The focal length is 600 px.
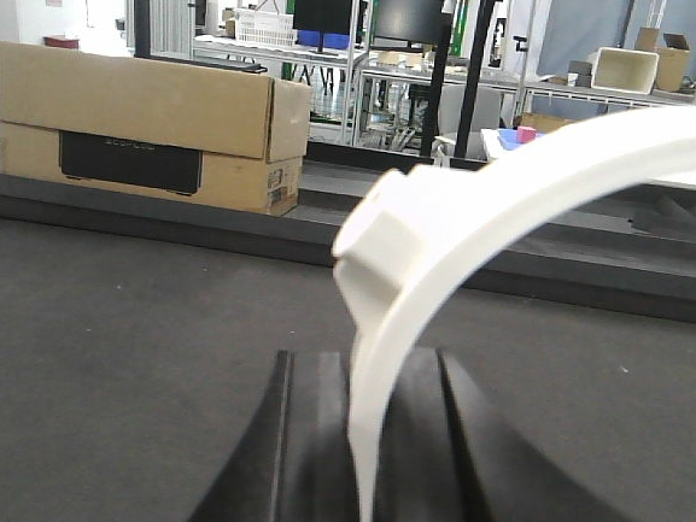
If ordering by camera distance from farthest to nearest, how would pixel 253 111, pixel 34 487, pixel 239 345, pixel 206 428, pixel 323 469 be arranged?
1. pixel 253 111
2. pixel 239 345
3. pixel 206 428
4. pixel 34 487
5. pixel 323 469

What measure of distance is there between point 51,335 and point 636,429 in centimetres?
68.4

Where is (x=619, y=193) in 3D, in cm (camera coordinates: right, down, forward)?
(76.8, -19.2, 167.7)

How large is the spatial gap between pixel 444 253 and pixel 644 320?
0.937m

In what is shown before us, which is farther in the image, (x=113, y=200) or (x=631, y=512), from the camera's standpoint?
(x=113, y=200)

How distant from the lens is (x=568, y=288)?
0.920 m

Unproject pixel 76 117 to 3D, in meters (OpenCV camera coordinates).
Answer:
(-0.436, -0.232, 0.969)

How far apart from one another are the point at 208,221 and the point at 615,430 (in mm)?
653

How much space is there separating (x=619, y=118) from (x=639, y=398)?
28.77 inches

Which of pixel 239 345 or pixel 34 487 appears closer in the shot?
pixel 34 487

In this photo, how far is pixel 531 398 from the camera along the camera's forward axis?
704 mm

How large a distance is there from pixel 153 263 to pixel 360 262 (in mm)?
894

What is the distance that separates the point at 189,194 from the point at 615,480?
72.8 cm

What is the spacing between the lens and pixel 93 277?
874 mm

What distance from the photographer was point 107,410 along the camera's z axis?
2.048 feet

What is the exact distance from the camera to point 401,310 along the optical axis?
0.279 ft

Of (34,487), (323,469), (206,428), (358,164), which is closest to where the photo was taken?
(323,469)

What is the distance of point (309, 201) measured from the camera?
3.933 ft

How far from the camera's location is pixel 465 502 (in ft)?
0.254

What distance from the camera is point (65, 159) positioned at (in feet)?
3.273

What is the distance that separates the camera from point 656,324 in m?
0.894

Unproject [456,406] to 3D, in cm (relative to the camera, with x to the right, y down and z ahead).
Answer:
(1.6, 2.2, 9.0)

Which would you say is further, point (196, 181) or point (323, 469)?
point (196, 181)
